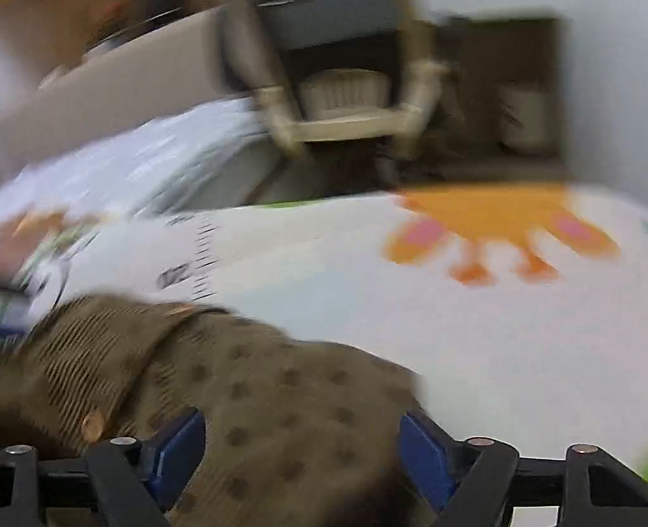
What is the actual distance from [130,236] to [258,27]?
0.813 m

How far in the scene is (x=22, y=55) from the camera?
187.7 cm

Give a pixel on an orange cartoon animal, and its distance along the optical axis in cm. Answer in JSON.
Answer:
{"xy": [498, 231], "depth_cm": 36.6}

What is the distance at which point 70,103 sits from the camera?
1640 mm

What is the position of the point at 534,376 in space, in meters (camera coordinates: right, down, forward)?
(0.119, 0.061, 0.244)

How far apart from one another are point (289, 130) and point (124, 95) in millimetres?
797

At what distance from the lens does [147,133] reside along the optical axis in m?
1.376

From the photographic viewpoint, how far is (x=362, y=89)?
1.120 meters

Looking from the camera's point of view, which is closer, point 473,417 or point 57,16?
point 473,417

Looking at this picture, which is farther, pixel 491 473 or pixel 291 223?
pixel 291 223

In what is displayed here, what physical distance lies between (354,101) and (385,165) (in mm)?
330

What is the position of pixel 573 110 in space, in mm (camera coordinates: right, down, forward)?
(812, -512, 1349)

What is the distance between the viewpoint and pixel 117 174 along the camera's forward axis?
1.010 m

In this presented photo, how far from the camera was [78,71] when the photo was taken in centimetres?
156.7

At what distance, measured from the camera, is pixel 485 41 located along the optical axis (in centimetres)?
161.1

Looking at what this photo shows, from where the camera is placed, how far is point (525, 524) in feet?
0.530

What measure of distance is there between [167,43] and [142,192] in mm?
914

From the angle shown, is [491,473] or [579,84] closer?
[491,473]
